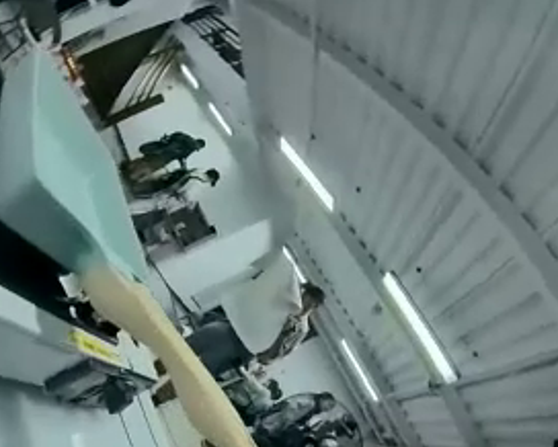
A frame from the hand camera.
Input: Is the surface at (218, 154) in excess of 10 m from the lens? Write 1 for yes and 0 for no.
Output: 0
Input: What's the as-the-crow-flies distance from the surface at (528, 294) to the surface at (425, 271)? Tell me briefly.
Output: That's roughly 1.15 m.
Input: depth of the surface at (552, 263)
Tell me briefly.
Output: It's roughly 1.55 m from the lens.
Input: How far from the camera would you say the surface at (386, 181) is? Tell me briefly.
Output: The depth is 3.04 m.
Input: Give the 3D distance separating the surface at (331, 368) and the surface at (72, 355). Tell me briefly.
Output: roughly 4.73 m
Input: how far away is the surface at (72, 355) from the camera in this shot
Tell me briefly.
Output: Approximately 0.21 m.
